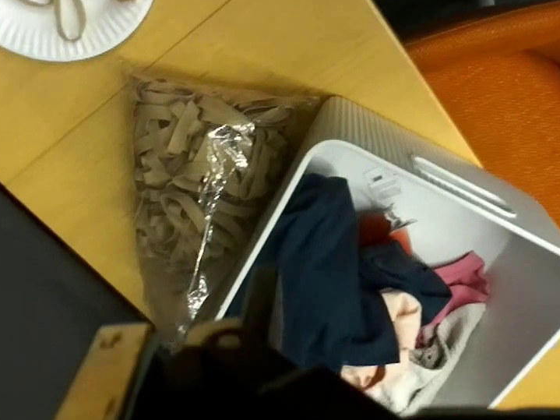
Query: Judging by depth only, is the surface at column 34, row 61 nearer to the viewer than the surface at column 550, row 318?
(A) No
(B) Yes
Result: A
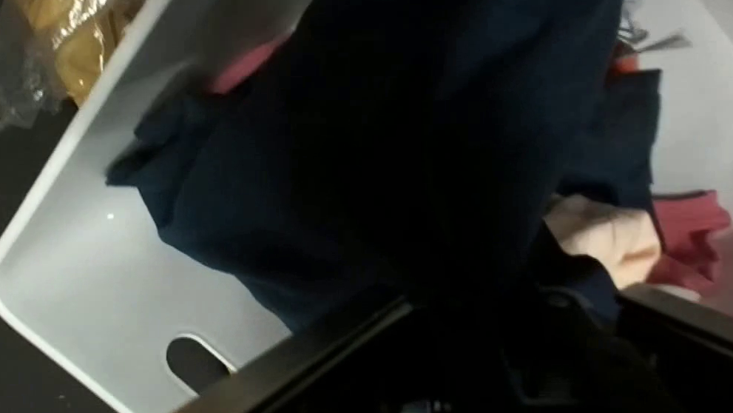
Query: Judging by depth only, is the surface at column 113, row 260 nearer to the viewer than the surface at column 144, row 128?
(A) No
(B) Yes
Result: A
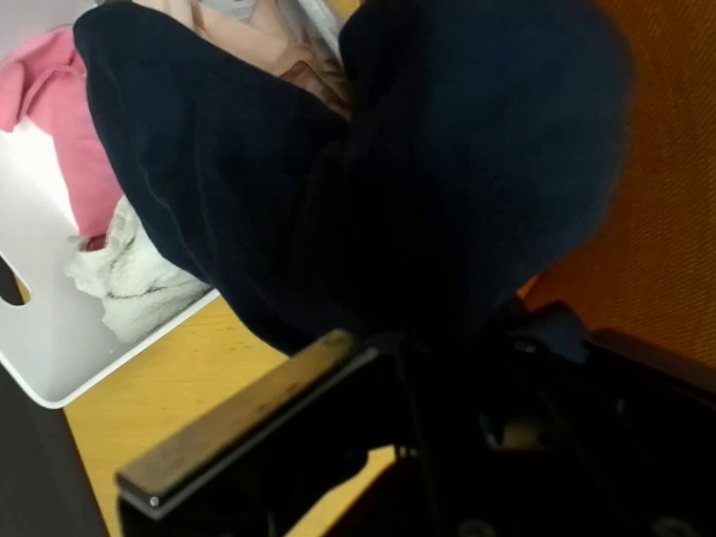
Query: Judging by depth only, is the surface at column 122, row 449 nearer to the viewer than the surface at column 254, row 344?
(A) Yes
(B) No
Result: B
